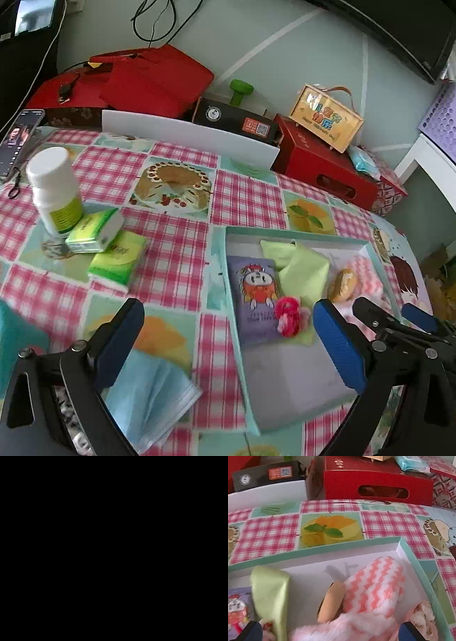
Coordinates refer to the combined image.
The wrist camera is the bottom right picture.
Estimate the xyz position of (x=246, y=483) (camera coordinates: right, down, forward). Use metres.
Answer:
(-0.239, -0.180, 0.352)

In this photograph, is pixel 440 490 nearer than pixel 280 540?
No

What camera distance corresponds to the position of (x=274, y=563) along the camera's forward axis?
0.223m

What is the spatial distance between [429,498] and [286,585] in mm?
477

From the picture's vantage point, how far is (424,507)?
14.59 inches

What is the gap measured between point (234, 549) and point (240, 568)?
0.270 ft

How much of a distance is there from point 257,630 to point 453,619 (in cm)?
24.6

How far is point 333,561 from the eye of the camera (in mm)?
245

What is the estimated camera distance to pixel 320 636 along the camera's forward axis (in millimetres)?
131

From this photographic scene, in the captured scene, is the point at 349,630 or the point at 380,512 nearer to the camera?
the point at 349,630

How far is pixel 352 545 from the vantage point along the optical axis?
0.788ft

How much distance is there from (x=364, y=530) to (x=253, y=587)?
205 mm

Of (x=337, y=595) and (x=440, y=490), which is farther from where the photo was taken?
(x=440, y=490)

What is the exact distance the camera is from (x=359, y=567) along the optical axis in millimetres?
238

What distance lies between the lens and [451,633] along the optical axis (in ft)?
0.470

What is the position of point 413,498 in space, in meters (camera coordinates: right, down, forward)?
(0.212, -0.155, 0.444)

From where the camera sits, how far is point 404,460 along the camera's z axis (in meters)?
0.422

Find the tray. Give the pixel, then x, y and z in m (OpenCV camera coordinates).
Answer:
[315, 552], at (-0.038, 0.005, 0.231)
